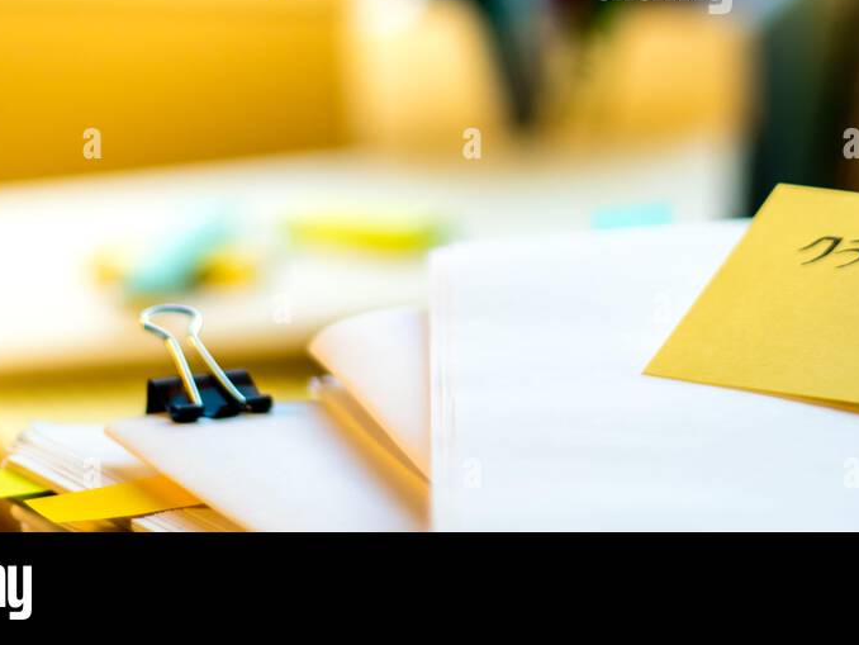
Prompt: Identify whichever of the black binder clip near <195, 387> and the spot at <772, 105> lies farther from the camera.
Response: spot at <772, 105>

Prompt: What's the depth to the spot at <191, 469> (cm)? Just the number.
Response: 40.5

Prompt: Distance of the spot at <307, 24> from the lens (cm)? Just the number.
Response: 132.5

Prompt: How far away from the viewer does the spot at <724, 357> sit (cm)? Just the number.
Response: 40.9

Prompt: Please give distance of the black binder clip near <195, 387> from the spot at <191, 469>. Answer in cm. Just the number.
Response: 3.1

